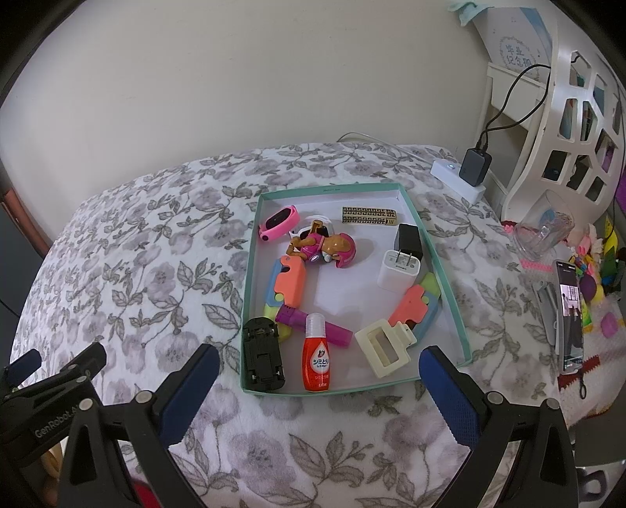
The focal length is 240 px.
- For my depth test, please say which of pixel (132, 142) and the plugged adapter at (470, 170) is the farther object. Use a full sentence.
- Of pixel (132, 142) and the plugged adapter at (470, 170), the more distant from the viewpoint is pixel (132, 142).
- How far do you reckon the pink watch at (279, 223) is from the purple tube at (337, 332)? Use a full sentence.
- The Euclidean distance from the pink watch at (279, 223) to the purple tube at (337, 332) measures 17.8 centimeters.
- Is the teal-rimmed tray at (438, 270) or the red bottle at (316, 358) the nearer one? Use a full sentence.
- Checking the teal-rimmed tray at (438, 270) against the red bottle at (316, 358), the one with less depth is the red bottle.
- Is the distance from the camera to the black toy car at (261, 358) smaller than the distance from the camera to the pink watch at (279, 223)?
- yes
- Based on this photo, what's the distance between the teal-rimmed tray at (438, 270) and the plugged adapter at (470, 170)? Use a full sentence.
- The estimated distance from the plugged adapter at (470, 170) to the teal-rimmed tray at (438, 270) is 23.7 centimeters.
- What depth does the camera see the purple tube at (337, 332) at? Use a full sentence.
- Along the camera's viewing axis, the purple tube at (337, 332) is 23.9 centimeters out.
